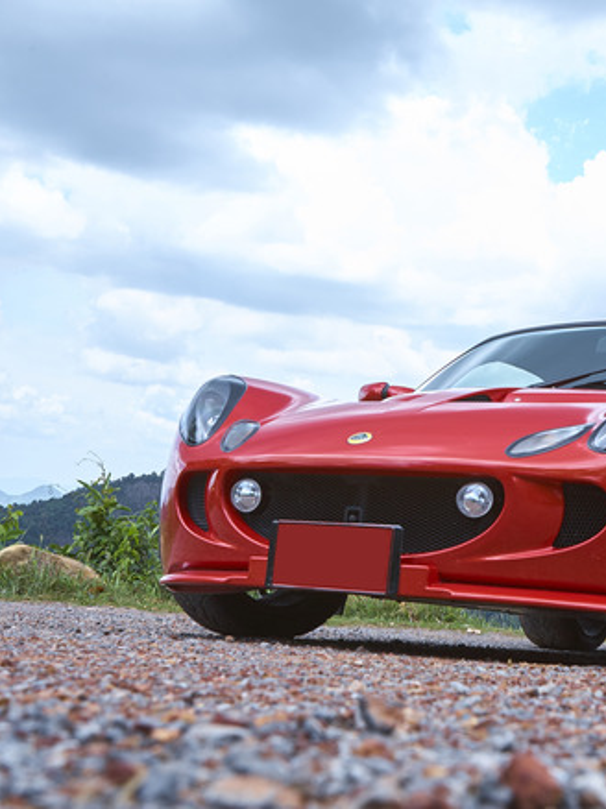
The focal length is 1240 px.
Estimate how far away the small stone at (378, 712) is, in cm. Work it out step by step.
Edges: (357, 708), (406, 722)
Real size ≈ 8.2 cm
Apparent size = √((406 − 357)² + (722 − 708)²) = 51 px
Depth = focal length × real size ÷ apparent size = 1240 × 8.2 ÷ 51 = 199.4 cm
